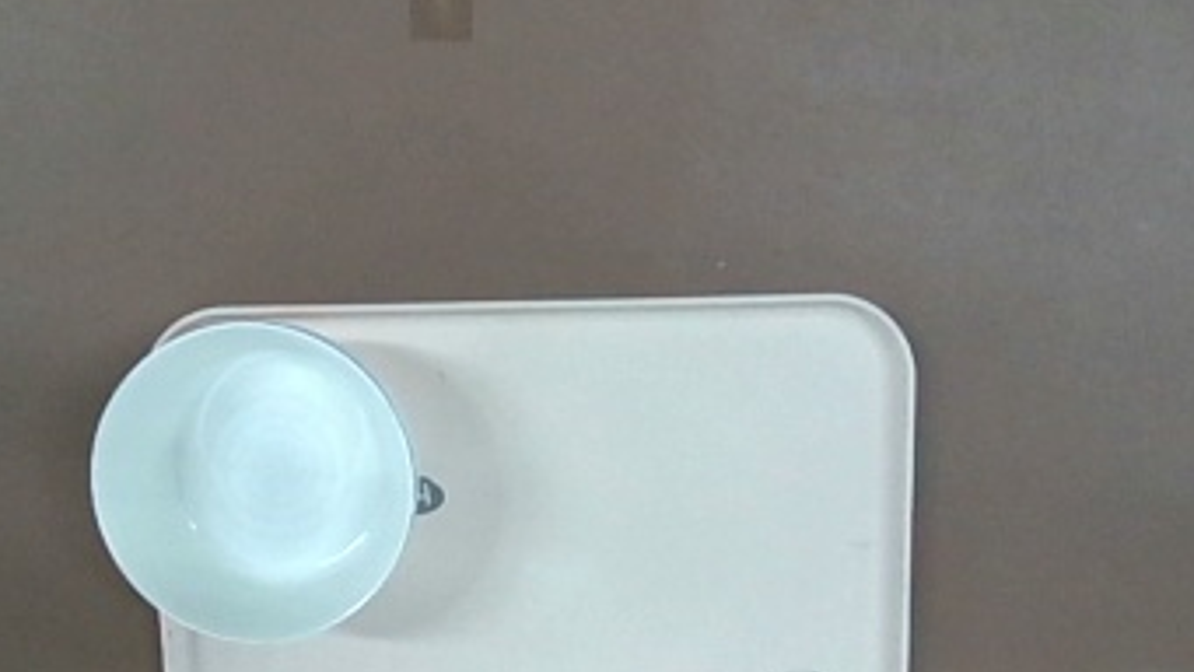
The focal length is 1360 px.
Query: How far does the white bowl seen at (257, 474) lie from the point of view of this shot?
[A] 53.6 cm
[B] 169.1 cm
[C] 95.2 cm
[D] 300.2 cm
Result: A
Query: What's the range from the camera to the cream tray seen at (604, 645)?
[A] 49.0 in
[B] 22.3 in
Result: B
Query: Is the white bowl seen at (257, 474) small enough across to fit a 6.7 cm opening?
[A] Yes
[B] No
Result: B
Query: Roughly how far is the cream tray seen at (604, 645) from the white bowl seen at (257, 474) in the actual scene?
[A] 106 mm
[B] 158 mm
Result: B
